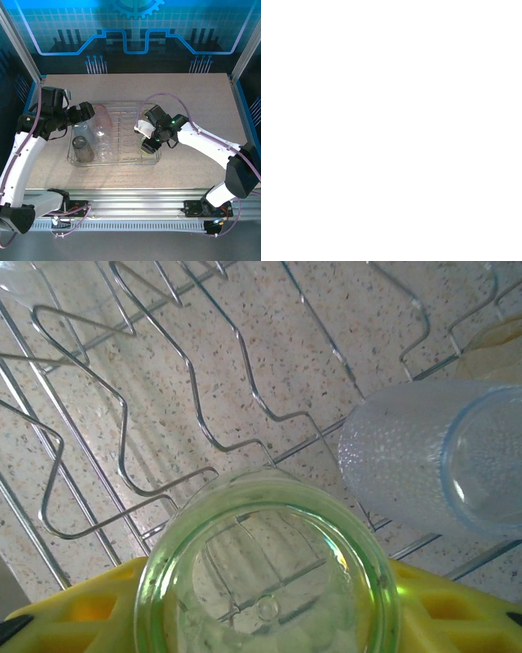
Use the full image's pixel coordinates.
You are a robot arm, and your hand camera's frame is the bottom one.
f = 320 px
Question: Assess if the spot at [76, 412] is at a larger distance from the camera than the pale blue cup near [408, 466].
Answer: yes

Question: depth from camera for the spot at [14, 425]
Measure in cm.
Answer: Its depth is about 20.5 cm.

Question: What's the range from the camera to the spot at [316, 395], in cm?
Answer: That's 20.4 cm.

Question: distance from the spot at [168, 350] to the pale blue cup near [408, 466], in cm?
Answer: About 16.1 cm apart.

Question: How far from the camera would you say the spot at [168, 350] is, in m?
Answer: The depth is 0.204 m.

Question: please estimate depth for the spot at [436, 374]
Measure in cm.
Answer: Close to 20.3 cm.

